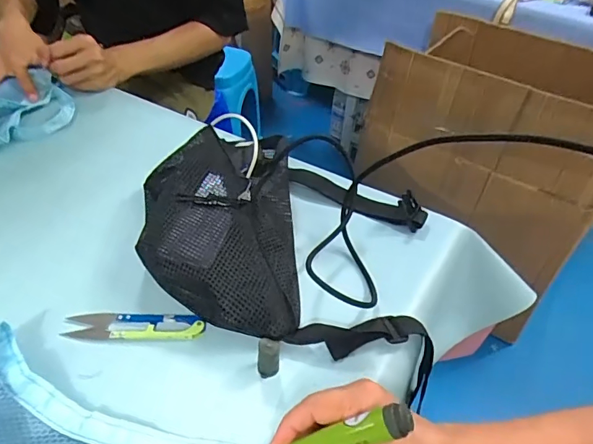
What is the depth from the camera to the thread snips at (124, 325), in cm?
40.8
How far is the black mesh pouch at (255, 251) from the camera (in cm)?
47.3
